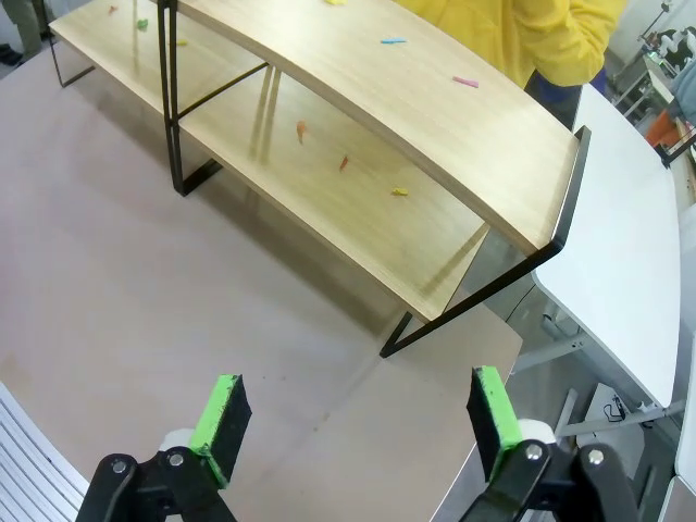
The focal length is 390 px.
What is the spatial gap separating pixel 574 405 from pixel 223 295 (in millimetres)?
1681

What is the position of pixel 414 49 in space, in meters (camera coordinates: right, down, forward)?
(0.064, -0.212, 0.337)

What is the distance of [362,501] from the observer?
0.474 meters

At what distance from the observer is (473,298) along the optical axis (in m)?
0.352

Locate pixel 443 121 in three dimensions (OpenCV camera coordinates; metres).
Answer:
(0.077, -0.120, 0.299)

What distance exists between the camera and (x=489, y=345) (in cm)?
62.5

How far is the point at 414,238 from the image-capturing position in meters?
0.465

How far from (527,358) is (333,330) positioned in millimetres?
711

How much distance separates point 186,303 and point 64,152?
1.223 ft

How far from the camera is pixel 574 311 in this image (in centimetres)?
70.7

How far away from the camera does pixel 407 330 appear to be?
0.595 meters

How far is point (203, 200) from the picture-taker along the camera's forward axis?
0.587m

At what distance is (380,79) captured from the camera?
0.299m

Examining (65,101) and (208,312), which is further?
(65,101)

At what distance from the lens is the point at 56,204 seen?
1.666 ft

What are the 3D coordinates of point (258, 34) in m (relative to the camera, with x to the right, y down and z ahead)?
(-0.076, -0.198, 0.285)

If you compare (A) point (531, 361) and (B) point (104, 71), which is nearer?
(B) point (104, 71)

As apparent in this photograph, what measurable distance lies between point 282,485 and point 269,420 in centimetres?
9.0

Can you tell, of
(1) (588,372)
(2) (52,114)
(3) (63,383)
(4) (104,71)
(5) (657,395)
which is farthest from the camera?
(1) (588,372)

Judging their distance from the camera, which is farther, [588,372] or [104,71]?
[588,372]

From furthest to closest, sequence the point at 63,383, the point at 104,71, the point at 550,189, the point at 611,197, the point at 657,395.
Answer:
the point at 611,197, the point at 657,395, the point at 104,71, the point at 63,383, the point at 550,189

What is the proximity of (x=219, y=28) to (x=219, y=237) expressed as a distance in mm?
334

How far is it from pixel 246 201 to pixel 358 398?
346 mm
